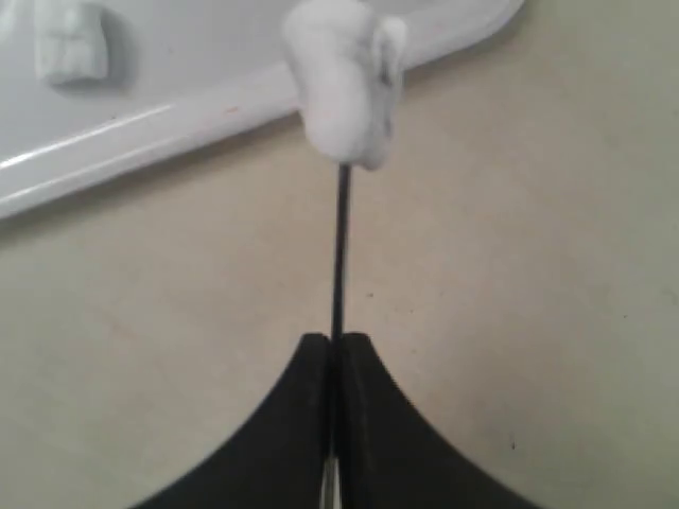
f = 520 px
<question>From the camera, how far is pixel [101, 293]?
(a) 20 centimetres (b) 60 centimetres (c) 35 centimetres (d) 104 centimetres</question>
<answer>(a)</answer>
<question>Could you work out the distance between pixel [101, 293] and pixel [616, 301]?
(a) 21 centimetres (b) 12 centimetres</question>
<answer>(a)</answer>
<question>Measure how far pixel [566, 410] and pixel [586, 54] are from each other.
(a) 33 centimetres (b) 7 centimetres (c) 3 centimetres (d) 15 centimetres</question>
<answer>(d)</answer>
